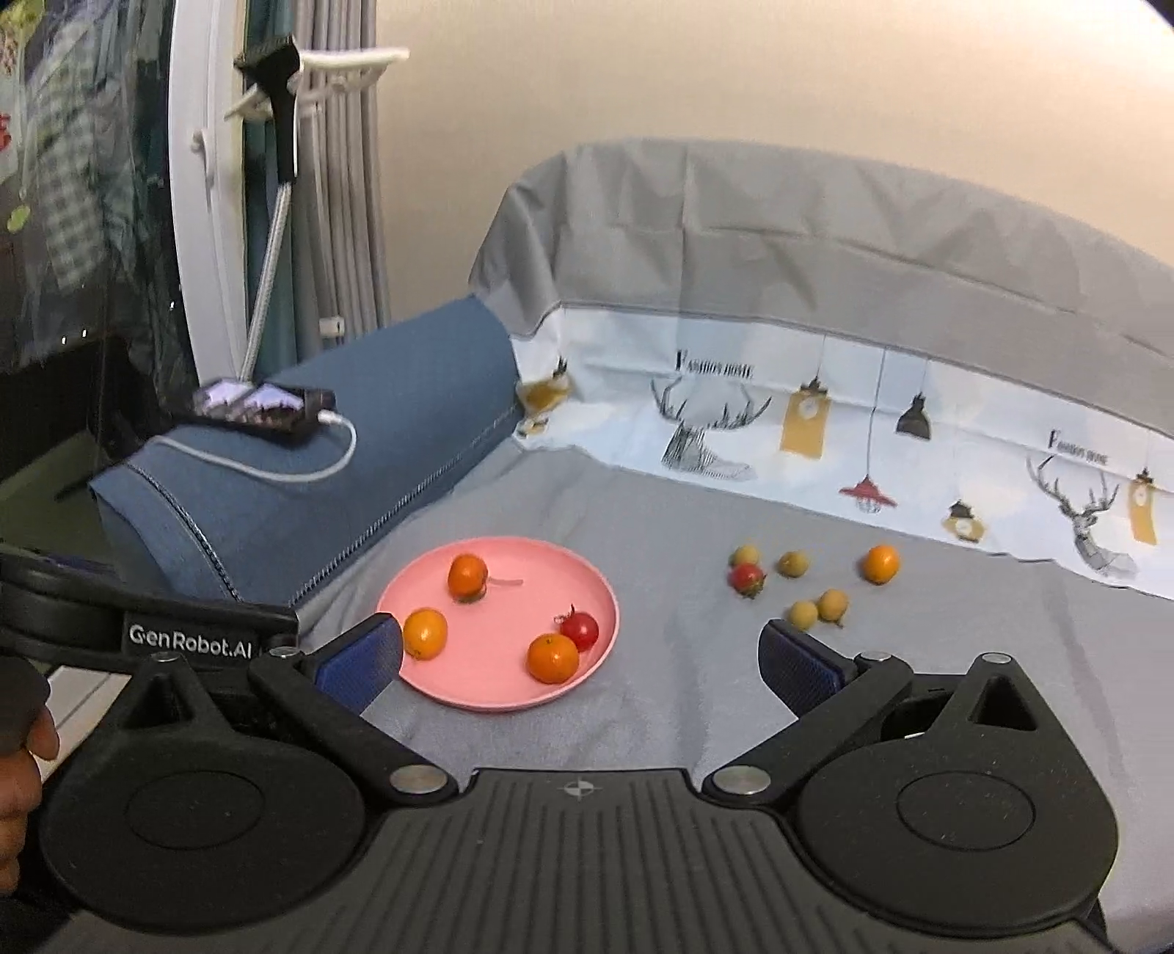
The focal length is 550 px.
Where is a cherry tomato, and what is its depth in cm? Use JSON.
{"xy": [580, 627], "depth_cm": 42.1}
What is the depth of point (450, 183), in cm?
96.4
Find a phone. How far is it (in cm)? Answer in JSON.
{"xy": [275, 412], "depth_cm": 41.4}
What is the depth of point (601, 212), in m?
0.732
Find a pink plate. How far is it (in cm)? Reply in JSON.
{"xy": [478, 674], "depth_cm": 40.0}
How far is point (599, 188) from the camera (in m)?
0.726
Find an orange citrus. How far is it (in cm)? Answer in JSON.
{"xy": [425, 630], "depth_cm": 40.1}
